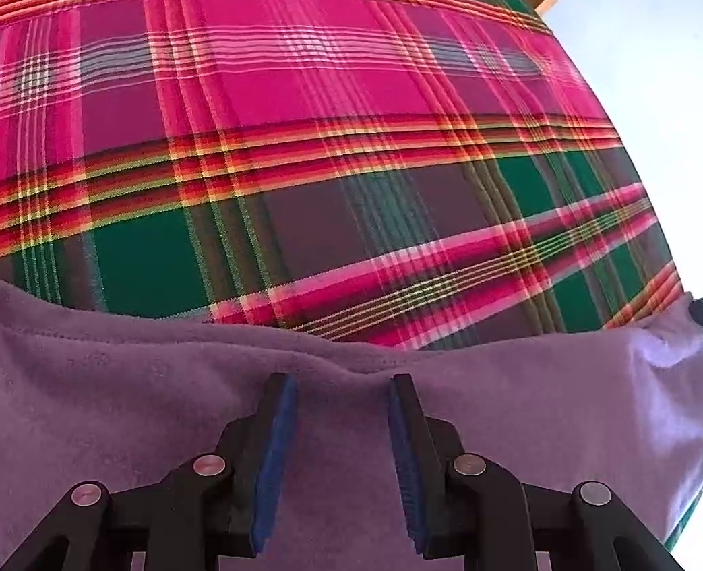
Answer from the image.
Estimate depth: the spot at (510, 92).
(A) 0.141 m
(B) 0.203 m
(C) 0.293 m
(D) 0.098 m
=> C
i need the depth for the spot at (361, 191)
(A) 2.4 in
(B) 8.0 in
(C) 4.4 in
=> B
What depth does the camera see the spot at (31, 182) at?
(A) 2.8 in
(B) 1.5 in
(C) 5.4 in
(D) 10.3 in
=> C
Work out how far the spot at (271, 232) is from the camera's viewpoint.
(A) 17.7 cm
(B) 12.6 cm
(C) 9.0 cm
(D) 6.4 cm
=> A
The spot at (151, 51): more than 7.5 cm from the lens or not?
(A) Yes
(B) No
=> A
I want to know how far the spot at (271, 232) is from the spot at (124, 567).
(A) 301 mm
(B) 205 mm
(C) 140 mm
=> C
